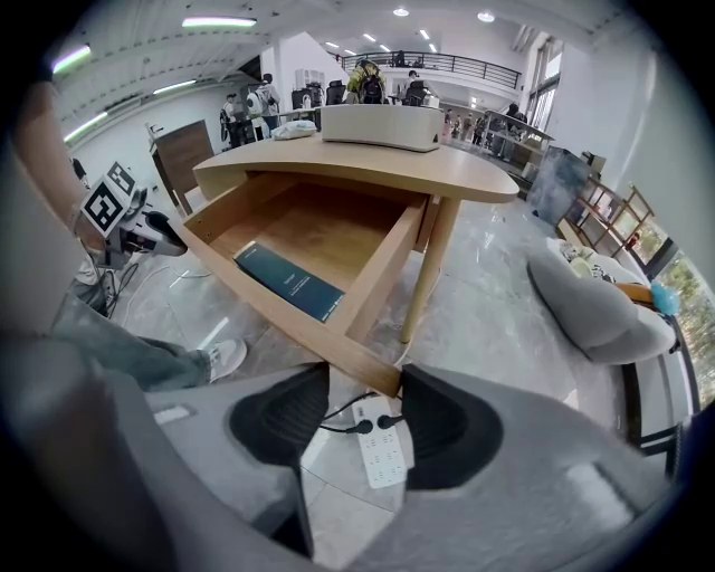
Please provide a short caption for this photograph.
Gripper facing an open wooden drawer

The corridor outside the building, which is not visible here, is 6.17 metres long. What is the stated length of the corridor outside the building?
6.17 metres

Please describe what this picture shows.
A gripper is positioned before a wooden table with an open drawer holding a dark, flat rectangular item, inside a bright, spacious room with people in the background.

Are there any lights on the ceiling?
Yes, there are lights on the ceiling.

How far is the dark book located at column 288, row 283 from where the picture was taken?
Roughly 15.3 cm

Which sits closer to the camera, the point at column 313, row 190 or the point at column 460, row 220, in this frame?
The point at column 313, row 190

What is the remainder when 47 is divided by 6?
The remainder is 5

